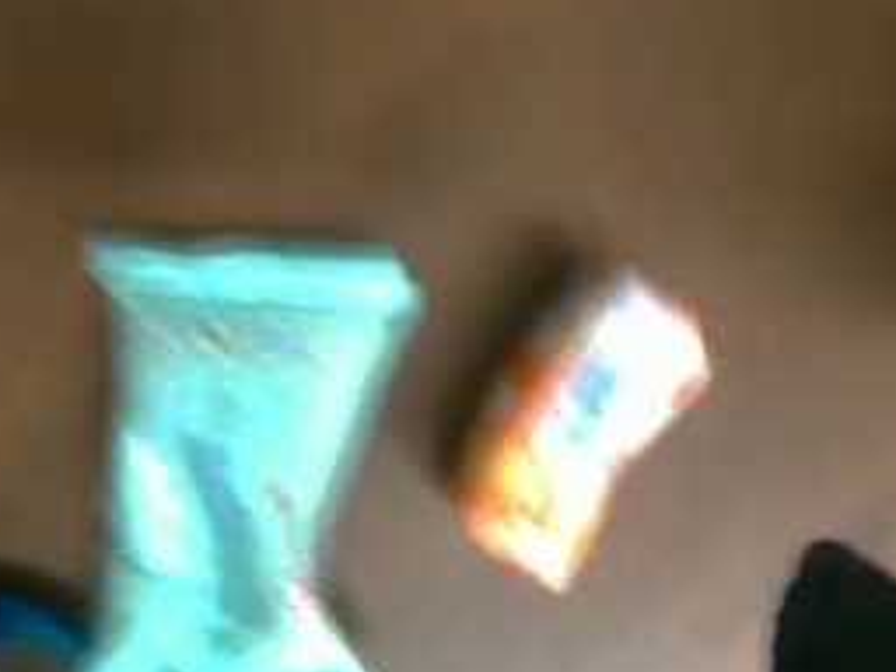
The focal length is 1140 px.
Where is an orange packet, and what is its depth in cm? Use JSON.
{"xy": [603, 376], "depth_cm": 27.9}
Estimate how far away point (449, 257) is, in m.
0.340
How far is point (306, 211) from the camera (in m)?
0.344
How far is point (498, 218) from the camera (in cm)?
34.1
